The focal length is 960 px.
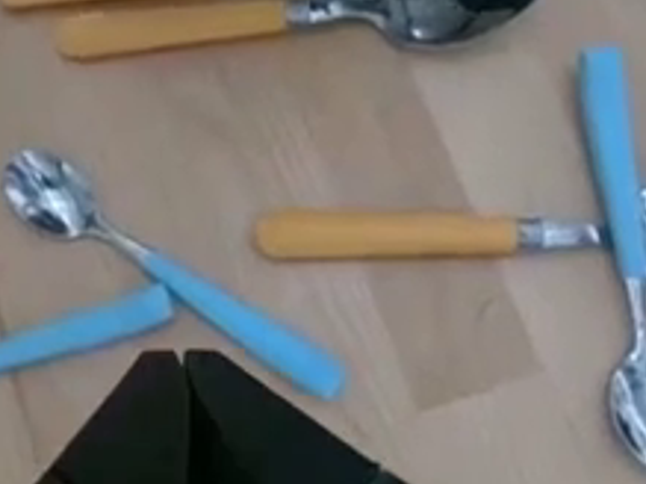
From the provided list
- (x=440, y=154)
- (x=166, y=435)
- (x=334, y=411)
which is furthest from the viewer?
(x=440, y=154)

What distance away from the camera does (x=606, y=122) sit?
39.0 centimetres

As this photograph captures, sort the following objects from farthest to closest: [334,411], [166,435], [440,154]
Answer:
1. [440,154]
2. [334,411]
3. [166,435]

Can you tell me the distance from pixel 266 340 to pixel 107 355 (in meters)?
0.062

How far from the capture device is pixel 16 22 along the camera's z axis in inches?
15.51

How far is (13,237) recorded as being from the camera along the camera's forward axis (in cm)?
37.3

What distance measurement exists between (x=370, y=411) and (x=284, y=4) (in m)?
0.165

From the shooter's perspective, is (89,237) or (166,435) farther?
(89,237)

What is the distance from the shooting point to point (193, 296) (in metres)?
0.368

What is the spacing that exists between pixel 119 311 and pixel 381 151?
12.1 centimetres

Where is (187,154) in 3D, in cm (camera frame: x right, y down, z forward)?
(-5.5, -3.5, 38.6)

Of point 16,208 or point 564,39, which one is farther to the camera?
point 564,39

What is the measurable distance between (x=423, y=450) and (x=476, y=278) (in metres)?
0.067

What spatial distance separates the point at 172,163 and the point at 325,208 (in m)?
0.063

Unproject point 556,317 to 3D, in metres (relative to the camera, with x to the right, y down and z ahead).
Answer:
(0.082, 0.027, 0.381)

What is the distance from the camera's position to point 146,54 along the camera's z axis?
395 millimetres

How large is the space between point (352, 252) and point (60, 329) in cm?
11.6

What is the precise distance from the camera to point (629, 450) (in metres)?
0.371

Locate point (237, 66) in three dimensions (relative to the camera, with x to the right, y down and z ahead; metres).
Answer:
(-0.036, -0.072, 0.396)

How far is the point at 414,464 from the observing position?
0.366 metres

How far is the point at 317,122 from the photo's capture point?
0.392 m

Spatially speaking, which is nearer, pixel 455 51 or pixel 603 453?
pixel 603 453

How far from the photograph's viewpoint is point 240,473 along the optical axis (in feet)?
0.256
